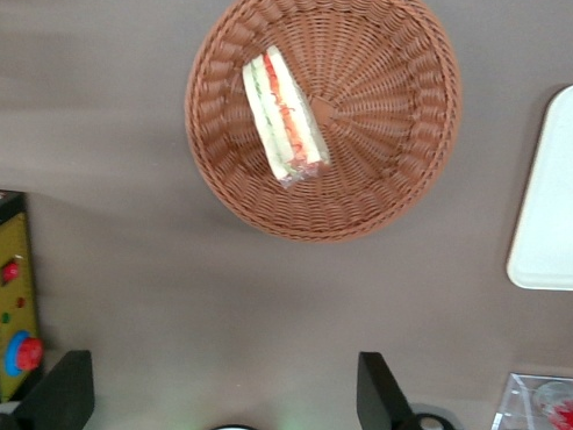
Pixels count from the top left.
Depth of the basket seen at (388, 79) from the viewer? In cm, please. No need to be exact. 51 centimetres
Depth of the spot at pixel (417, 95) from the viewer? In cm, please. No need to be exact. 52 centimetres
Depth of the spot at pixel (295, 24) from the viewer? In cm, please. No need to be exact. 49 centimetres
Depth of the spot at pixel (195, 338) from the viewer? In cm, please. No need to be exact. 65 centimetres
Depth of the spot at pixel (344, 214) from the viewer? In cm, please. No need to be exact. 55 centimetres
